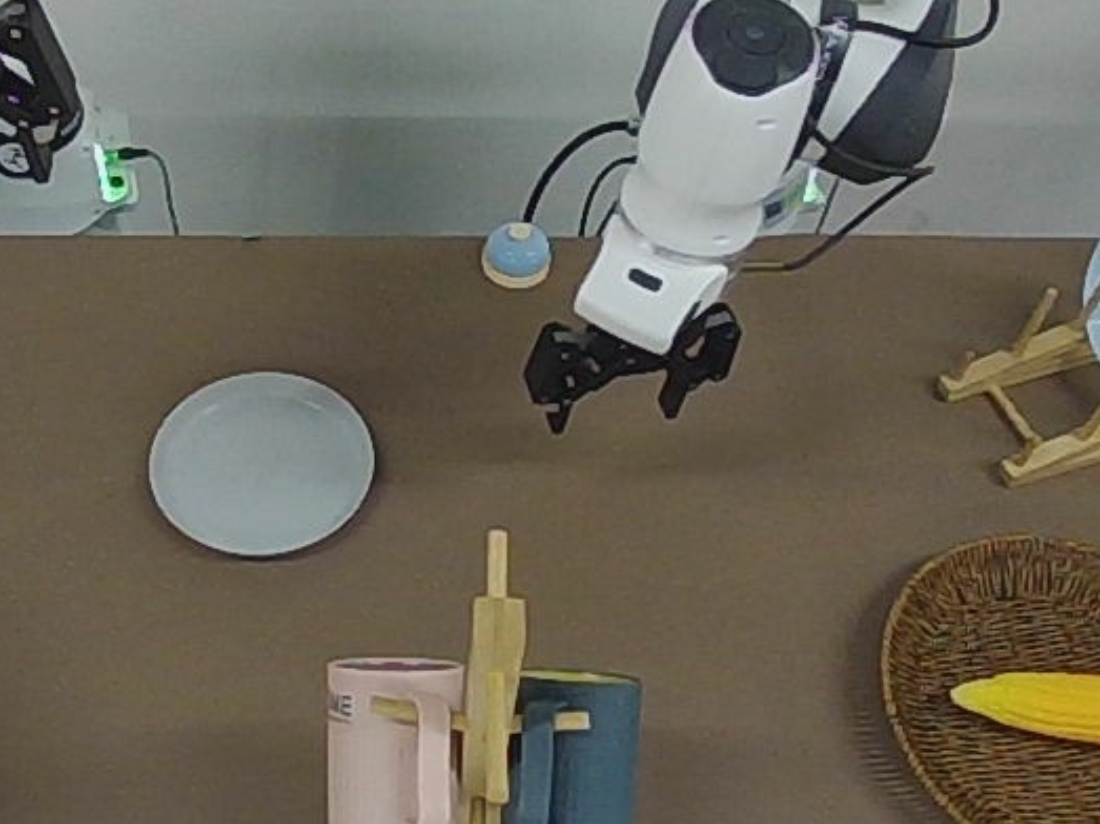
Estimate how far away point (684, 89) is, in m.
0.714
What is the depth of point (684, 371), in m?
0.931
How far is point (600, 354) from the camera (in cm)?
90.1
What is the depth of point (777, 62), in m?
0.698
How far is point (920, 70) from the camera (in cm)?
75.8
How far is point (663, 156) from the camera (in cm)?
74.5
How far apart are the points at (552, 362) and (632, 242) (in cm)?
11.9
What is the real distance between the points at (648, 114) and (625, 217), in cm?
7.0
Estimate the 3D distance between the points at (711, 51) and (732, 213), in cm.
10.4
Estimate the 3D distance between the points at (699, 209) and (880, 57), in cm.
14.0
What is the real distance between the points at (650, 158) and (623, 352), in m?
0.177
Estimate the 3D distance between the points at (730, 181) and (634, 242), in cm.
8.0
